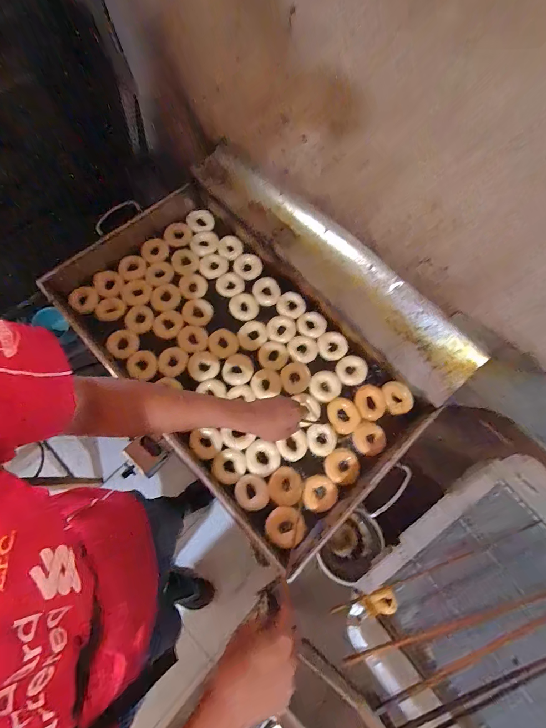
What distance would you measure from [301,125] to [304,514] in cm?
76.6

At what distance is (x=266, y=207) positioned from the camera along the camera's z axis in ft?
2.669

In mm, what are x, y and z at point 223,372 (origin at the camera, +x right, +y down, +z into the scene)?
(-118, 20, 772)

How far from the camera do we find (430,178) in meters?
0.486

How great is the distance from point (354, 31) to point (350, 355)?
571 mm

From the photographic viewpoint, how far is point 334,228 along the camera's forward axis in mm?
735

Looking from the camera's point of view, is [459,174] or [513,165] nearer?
[513,165]

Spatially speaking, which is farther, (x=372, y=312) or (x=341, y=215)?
(x=372, y=312)

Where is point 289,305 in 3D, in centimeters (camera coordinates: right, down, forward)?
(4.4, -15.1, 83.5)

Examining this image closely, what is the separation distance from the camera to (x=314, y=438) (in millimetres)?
730

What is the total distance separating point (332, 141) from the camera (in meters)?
0.594

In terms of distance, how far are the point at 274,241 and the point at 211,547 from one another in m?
1.178

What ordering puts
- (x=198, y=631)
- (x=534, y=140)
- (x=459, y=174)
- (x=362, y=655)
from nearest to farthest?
(x=534, y=140) < (x=459, y=174) < (x=362, y=655) < (x=198, y=631)

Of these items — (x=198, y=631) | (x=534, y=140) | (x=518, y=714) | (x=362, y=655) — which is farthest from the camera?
(x=198, y=631)

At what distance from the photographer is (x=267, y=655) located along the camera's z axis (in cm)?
39.5

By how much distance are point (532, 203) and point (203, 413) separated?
540 mm

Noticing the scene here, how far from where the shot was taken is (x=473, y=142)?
1.358 ft

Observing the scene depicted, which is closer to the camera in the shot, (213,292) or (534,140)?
(534,140)

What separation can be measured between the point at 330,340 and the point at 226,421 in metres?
0.380

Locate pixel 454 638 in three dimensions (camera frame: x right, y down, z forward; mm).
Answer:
(365, 552, 651)

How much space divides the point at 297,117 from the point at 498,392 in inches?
28.30

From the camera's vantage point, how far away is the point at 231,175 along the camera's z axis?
79.4 centimetres

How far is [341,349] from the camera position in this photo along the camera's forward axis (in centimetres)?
81.1
